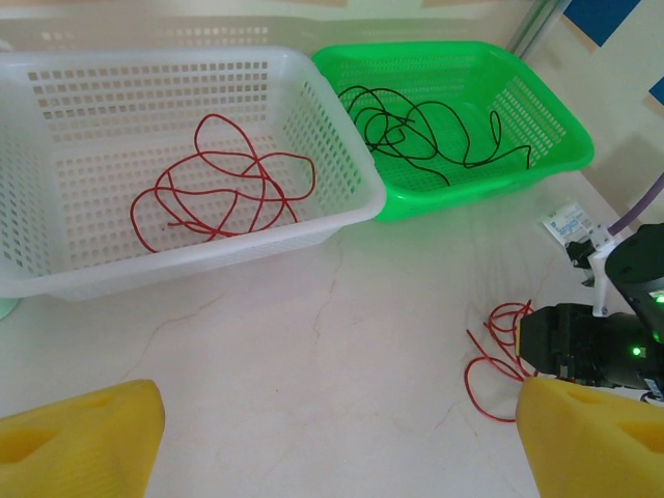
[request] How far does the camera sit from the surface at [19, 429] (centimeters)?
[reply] 7.2
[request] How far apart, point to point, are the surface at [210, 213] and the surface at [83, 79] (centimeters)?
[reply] 18.7
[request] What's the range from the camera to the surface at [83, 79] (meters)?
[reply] 0.421
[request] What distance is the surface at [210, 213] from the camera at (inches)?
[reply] 18.3
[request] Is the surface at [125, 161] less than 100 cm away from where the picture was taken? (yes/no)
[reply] Yes.
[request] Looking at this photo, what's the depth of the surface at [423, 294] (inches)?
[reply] 19.1
